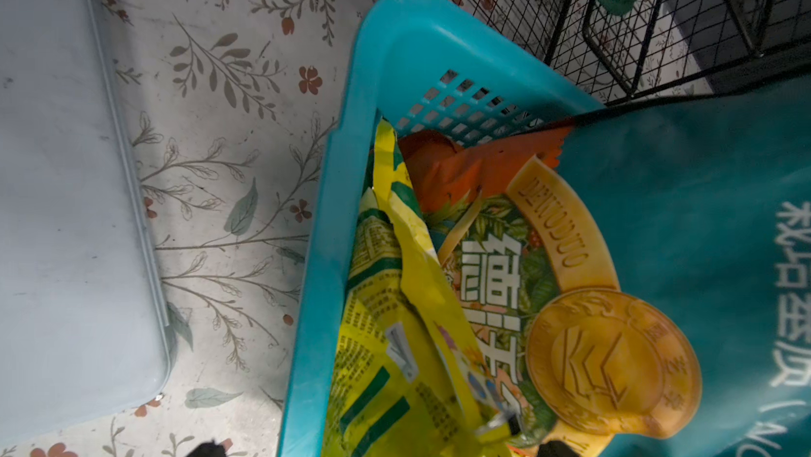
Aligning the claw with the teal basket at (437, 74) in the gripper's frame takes 3cm to the right and 10cm up.
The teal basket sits 16cm from the camera.
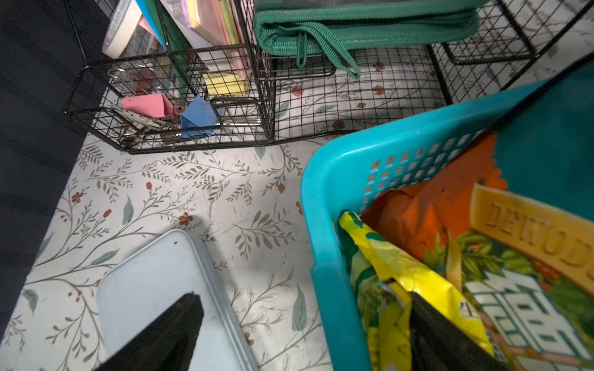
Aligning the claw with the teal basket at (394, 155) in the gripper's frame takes 6cm to the right and 4cm up.
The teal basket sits 14cm from the camera.
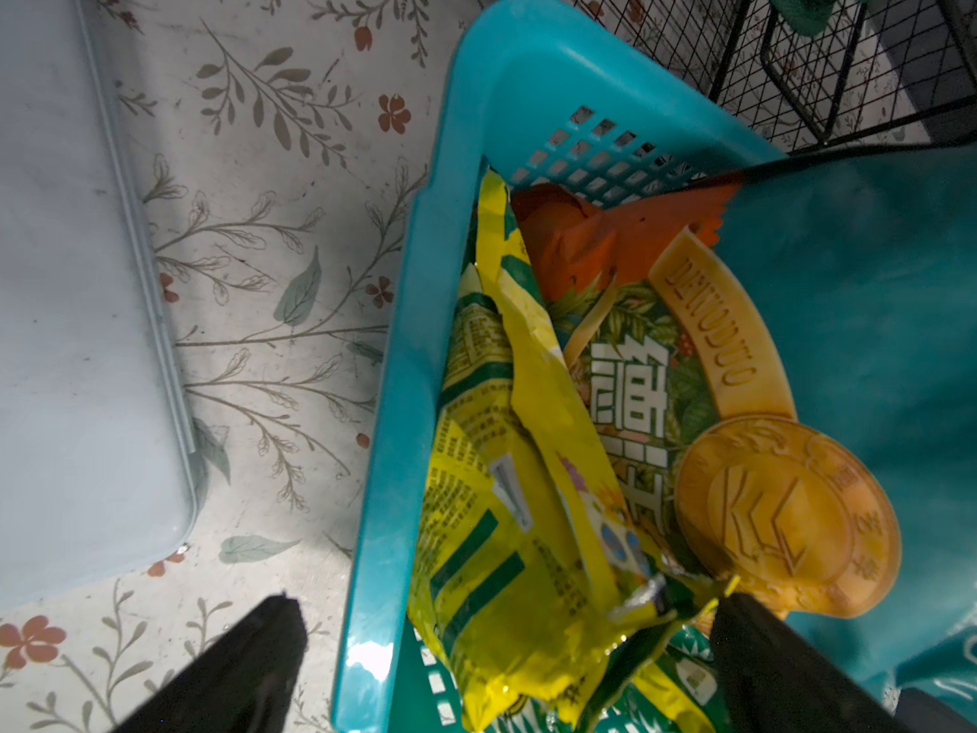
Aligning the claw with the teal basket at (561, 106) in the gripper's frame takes 2cm to the right and 9cm up.
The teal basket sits 15cm from the camera.
